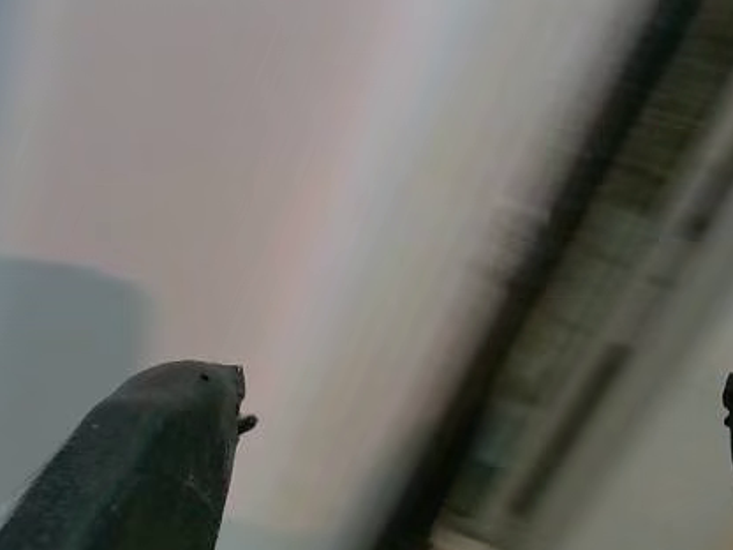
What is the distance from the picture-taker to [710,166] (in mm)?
958

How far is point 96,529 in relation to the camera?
6.3 cm

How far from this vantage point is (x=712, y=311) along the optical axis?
35.52 inches

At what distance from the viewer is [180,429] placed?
78mm

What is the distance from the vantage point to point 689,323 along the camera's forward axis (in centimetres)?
91.2
